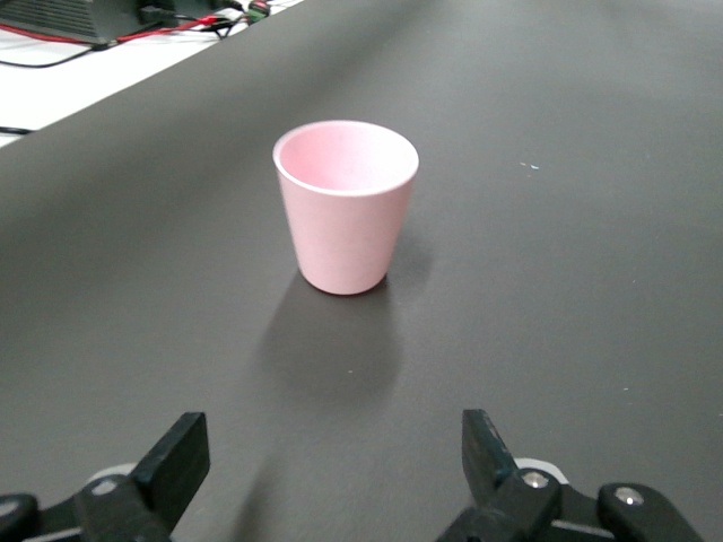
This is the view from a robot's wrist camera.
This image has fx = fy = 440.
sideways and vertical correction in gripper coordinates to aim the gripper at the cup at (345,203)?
right 0.1 cm / up 9.2 cm

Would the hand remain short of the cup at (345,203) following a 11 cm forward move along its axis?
no

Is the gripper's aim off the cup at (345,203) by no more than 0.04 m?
no

